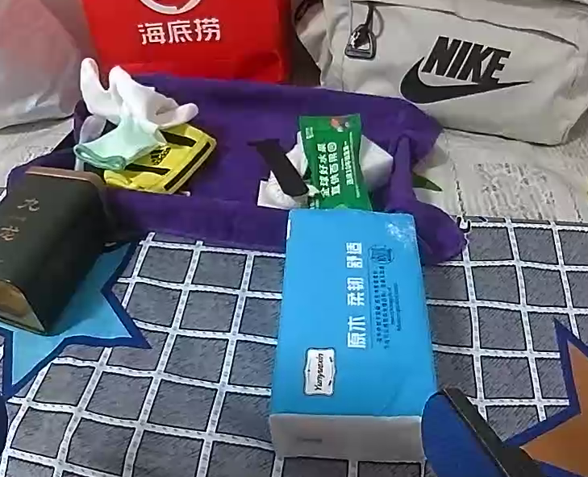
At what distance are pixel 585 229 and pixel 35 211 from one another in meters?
0.455

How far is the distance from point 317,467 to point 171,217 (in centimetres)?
22.5

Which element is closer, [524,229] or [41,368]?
[41,368]

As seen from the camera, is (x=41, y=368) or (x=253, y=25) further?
(x=253, y=25)

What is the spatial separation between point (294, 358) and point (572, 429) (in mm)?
194

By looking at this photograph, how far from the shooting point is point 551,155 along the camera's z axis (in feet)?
1.645

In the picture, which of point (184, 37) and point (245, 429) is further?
point (184, 37)

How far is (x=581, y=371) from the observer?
0.305m

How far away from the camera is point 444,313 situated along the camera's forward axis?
1.125 feet

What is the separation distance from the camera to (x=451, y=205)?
43.6 centimetres

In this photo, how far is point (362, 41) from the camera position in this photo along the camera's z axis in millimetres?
499

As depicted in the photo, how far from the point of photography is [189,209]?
379 mm

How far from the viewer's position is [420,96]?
0.499 meters

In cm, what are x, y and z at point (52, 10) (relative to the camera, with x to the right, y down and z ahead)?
(-33.0, -33.1, 59.2)

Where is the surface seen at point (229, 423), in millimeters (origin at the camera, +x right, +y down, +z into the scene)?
(-37, 112, 284)

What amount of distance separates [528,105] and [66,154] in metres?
0.486

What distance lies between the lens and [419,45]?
0.478 metres

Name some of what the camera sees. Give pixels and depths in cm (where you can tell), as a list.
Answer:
- blue tissue pack [355,325]: 26.7 cm
- purple towel [246,201]
